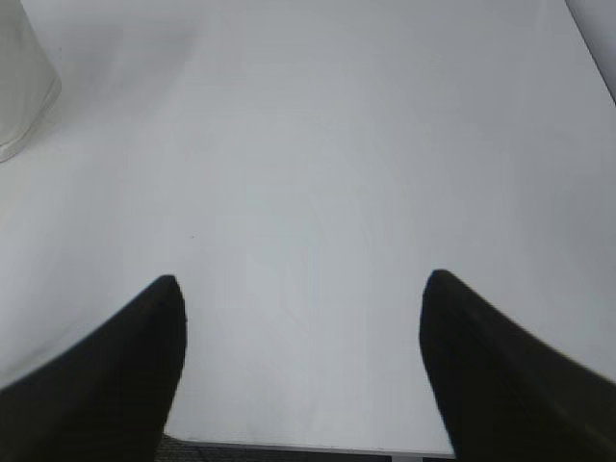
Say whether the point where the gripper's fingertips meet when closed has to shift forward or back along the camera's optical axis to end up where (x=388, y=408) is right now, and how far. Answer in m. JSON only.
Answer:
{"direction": "forward", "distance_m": 0.195}

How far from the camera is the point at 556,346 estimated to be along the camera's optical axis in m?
0.338

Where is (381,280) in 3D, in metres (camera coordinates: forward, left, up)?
(0.371, -0.056, -0.053)

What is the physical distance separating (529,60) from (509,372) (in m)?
0.542

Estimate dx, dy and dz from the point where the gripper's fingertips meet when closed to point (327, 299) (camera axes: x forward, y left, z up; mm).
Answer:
(241, -15, -41)

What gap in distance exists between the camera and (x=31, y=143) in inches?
18.19

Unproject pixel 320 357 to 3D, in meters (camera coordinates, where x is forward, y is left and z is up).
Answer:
(0.336, -0.008, -0.102)

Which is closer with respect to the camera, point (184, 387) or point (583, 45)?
point (184, 387)

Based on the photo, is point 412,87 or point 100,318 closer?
point 100,318

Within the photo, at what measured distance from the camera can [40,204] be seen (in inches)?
16.44

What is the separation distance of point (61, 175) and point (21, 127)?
62 mm

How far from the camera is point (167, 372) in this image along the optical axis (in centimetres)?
10.7

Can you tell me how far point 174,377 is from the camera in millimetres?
112

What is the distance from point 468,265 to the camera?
0.379 metres

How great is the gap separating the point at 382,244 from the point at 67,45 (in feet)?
1.440

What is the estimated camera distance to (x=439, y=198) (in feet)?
1.374

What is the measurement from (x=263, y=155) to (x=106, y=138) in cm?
15.7

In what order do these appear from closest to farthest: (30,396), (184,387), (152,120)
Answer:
1. (30,396)
2. (184,387)
3. (152,120)

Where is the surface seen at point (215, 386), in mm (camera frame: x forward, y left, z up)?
(327, 65, -119)

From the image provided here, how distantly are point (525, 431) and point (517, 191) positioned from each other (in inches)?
15.28

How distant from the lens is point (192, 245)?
0.391 m

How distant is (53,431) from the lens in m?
0.062

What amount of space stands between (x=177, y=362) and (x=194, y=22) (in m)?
0.552

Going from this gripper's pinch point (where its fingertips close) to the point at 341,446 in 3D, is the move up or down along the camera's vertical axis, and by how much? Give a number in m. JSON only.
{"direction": "down", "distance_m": 0.124}

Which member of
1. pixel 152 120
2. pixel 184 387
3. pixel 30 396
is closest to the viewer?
pixel 30 396

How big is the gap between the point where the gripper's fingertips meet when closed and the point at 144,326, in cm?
4.2
